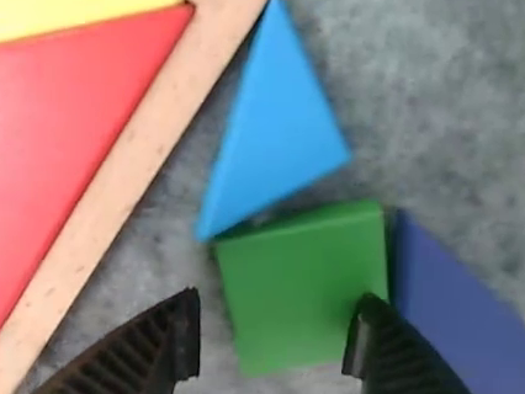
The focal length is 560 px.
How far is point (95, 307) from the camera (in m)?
0.133
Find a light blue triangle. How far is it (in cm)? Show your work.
Position in the image: (271, 128)
Edges: (230, 114), (349, 150)
Apparent size = √((349 - 230)² + (150 - 114)²) = 124 px
Actual size ≈ 2.4 cm
Depth = focal length · actual size / apparent size = 560 · 2.4 / 124 = 10.8 cm
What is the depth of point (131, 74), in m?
0.102
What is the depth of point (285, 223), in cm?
11.9
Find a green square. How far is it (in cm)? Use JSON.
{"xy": [301, 282], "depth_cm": 12.1}
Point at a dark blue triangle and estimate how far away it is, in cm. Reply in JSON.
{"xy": [463, 320], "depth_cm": 12.7}
